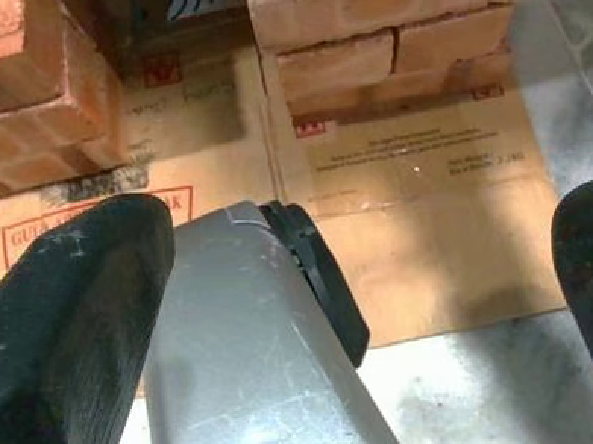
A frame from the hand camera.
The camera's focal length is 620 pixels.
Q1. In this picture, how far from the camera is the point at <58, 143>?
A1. 0.543 m

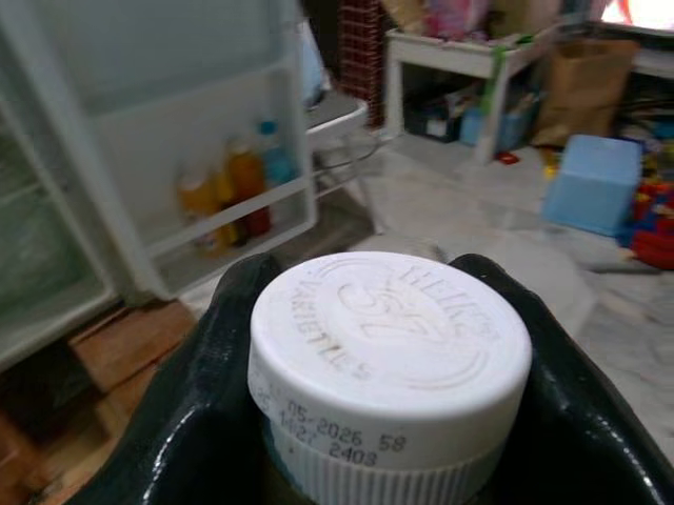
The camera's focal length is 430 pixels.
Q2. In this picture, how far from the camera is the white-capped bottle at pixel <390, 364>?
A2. 0.056 m

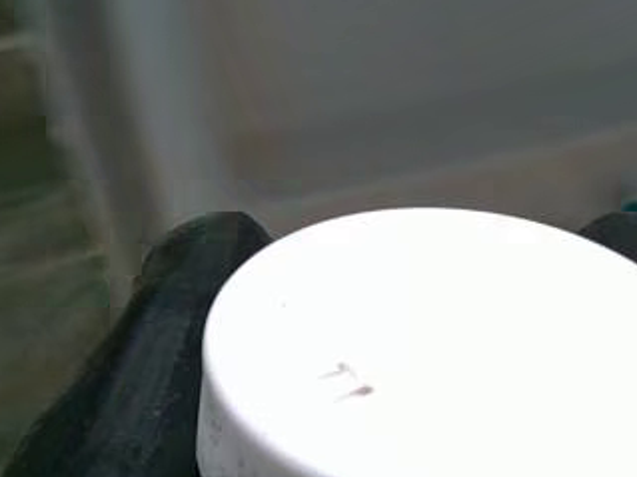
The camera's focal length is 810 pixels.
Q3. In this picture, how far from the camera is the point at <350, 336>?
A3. 0.062 m

